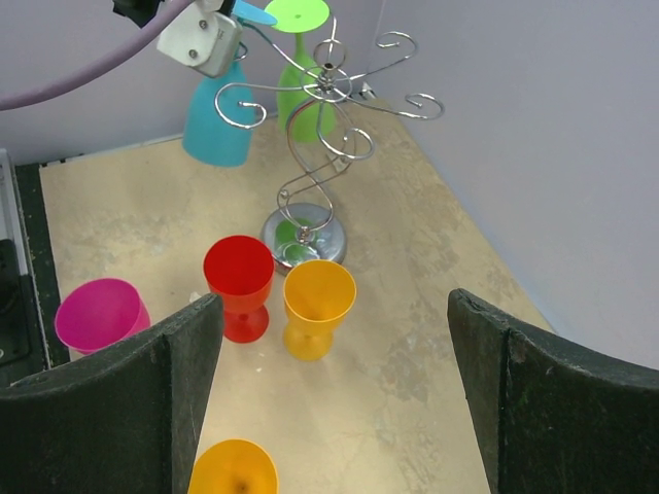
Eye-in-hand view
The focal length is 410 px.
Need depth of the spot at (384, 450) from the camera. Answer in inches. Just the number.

21.6

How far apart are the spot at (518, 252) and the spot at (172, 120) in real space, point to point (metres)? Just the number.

0.714

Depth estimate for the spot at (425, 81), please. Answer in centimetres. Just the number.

79.4

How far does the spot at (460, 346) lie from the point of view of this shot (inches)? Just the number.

5.4

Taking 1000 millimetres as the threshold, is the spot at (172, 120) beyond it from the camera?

No

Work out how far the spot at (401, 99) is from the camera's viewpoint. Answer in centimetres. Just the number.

87.7

